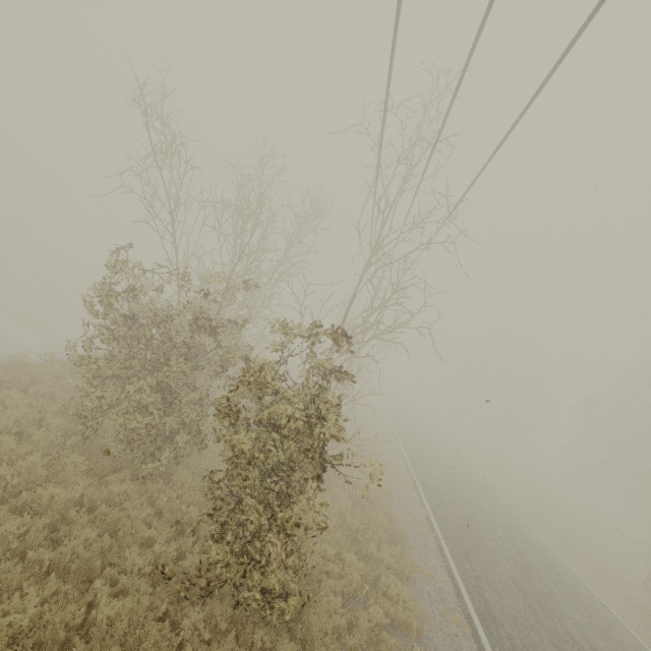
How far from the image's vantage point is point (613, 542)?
22.6 meters

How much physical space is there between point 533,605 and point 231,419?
12075 mm

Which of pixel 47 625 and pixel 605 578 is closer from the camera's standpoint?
pixel 47 625

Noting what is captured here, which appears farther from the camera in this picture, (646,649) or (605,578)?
(605,578)

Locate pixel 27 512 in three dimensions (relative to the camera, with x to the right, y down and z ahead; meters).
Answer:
(-5.89, 3.69, 6.44)

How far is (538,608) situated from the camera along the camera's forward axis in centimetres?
1020

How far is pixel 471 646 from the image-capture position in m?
7.81

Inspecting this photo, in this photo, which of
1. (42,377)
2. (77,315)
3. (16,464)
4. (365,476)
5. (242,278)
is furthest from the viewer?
(77,315)

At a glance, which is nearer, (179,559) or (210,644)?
(210,644)

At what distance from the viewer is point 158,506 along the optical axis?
26.2ft

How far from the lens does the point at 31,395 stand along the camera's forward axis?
31.4ft

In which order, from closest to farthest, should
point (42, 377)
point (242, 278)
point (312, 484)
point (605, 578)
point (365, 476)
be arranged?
point (312, 484), point (42, 377), point (242, 278), point (365, 476), point (605, 578)

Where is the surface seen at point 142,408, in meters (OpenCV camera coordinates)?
(-5.00, 2.27, 8.91)

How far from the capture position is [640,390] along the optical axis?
34.1m

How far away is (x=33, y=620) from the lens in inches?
182

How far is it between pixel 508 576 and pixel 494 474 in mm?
18932

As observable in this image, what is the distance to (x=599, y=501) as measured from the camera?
2944 cm

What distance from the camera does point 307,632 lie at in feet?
20.3

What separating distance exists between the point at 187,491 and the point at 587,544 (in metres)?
23.4

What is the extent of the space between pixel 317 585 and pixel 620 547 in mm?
25322
